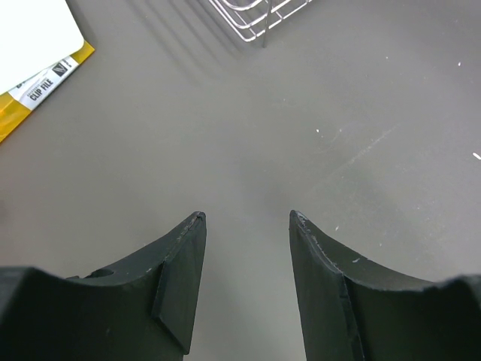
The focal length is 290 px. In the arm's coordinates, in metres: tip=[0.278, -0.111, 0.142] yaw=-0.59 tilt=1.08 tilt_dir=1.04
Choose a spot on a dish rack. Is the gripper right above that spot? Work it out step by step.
Dish rack: at (251, 18)
Going straight down, the gripper lands at: (263, 229)
Error right in the picture ≈ -0.009 m
Error up in the picture ≈ 0.215 m
Picture right, in the arm's axes = (cos(yaw), sin(yaw)) = (cos(-0.59), sin(-0.59)) = (0.831, -0.556)
Picture up, in the arm's axes = (-sin(yaw), cos(yaw)) = (0.556, 0.831)
Move = error right · picture right + error up · picture up = -0.009 · (0.831, -0.556) + 0.215 · (0.556, 0.831) = (0.112, 0.184) m
New position = tip + move = (0.278, -0.111) + (0.112, 0.184) = (0.390, 0.073) m
Length of the move = √(0.112² + 0.184²) = 0.215 m
Lined up (within 0.02 m)? 0.215 ≥ 0.02, so no
